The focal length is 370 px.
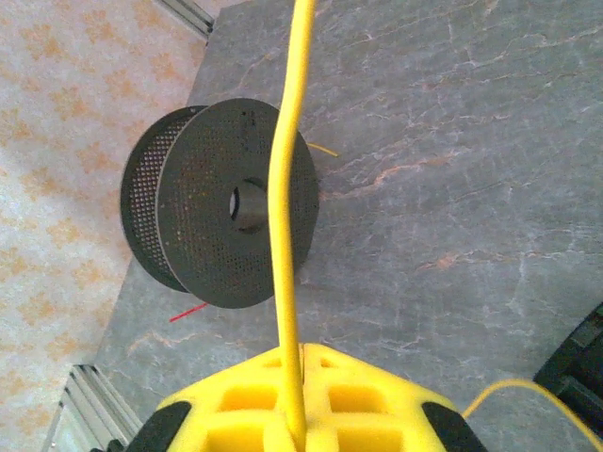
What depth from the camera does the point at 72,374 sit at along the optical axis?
0.709 meters

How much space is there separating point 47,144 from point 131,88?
0.584 feet

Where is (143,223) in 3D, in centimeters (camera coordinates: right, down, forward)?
(-15.1, 0.1, 34.3)

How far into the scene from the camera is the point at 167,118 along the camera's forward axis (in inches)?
13.69

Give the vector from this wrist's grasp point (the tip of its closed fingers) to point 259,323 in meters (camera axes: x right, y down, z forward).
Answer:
(-0.056, 0.088, 0.356)

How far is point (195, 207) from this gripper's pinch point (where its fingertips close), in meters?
0.242

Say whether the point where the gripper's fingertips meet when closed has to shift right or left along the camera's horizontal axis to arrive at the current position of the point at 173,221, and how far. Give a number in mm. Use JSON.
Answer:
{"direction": "left", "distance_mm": 107}

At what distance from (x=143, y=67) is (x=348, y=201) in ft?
1.727

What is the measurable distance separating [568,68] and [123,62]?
67.9 centimetres

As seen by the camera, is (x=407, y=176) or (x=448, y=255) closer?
(x=448, y=255)

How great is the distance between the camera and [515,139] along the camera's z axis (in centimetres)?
32.2

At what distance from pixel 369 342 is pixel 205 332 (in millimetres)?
249

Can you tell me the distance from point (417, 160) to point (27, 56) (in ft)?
1.996

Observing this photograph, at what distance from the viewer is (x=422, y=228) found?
1.162 ft

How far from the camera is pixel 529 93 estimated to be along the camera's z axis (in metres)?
0.324

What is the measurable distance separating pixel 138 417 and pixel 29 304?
28.7 cm

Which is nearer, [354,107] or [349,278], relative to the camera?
[349,278]

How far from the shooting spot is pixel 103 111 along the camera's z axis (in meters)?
0.658

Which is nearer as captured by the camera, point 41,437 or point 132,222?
point 132,222

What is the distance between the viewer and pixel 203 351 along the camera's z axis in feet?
1.638

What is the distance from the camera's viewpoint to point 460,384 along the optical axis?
303 mm

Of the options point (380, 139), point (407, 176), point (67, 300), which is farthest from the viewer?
point (67, 300)

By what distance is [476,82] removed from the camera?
35.6 cm

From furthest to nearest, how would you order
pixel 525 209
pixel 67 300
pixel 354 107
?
pixel 67 300, pixel 354 107, pixel 525 209

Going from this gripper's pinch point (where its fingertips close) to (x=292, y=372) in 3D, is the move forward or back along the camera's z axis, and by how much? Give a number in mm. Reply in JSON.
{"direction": "back", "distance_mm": 29}

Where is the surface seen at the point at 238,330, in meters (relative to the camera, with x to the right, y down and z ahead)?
(-0.085, 0.136, 0.468)

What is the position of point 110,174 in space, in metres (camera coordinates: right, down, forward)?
(-0.367, -0.091, 0.690)
